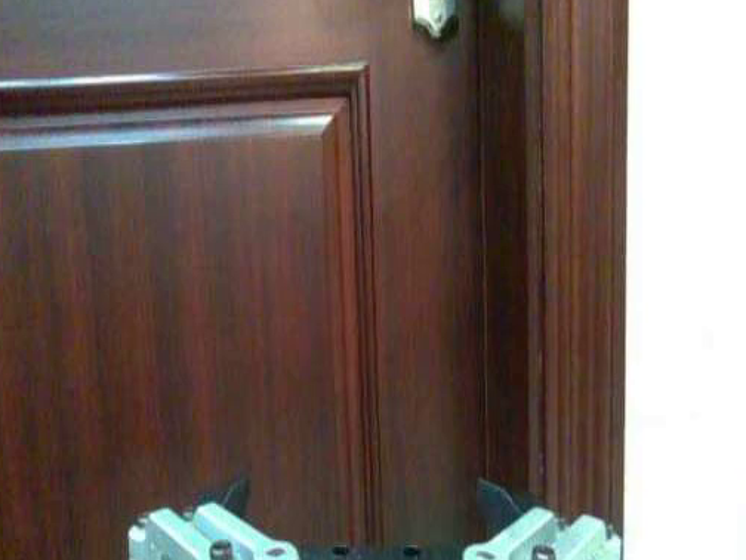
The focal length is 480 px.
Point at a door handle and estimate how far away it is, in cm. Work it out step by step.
Location: (441, 14)
Endpoints: (413, 5), (456, 5)
Span in the image = 456 - 413 = 43 px
Physical span ≈ 4.2 cm
Depth = focal length · physical span / span in the image = 480 · 4.2 / 43 = 46.9 cm
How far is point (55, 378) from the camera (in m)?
0.471
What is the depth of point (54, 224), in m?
0.458
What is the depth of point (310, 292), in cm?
48.7
